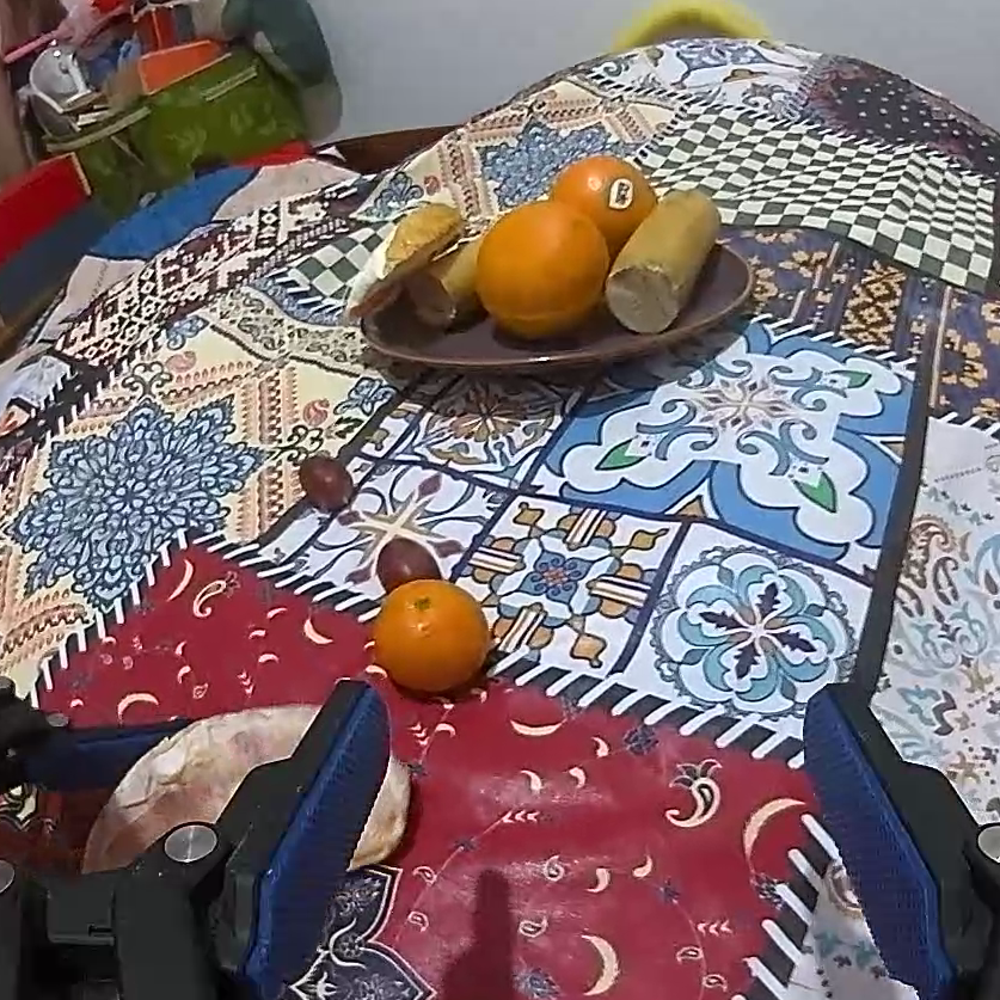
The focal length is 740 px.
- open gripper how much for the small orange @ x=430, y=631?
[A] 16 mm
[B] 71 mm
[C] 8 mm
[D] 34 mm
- D
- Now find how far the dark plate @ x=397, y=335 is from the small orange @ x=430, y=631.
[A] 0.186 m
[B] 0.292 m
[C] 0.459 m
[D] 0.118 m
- A
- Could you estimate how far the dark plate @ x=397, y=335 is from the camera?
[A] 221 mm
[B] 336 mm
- B
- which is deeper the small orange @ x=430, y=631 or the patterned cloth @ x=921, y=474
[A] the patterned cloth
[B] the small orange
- A
